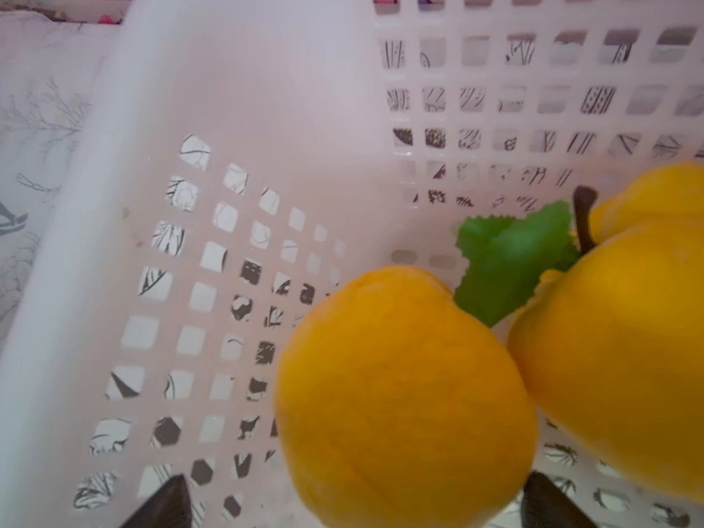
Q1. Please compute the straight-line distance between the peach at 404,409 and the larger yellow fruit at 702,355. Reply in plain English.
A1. Best guess: 5.7 centimeters.

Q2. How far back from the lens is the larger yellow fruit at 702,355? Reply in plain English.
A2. It's roughly 7.4 centimeters from the lens.

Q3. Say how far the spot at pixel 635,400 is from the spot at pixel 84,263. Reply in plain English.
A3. roughly 11.5 centimeters

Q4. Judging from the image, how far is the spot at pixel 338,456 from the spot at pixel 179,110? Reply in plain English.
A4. Roughly 8.1 centimeters in a straight line.

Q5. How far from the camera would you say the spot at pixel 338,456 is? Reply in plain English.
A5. The camera is 8.7 centimeters from the spot at pixel 338,456.

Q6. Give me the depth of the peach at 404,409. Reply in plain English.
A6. I'd estimate 8.5 centimeters.

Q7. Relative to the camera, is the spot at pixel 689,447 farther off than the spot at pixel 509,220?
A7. no

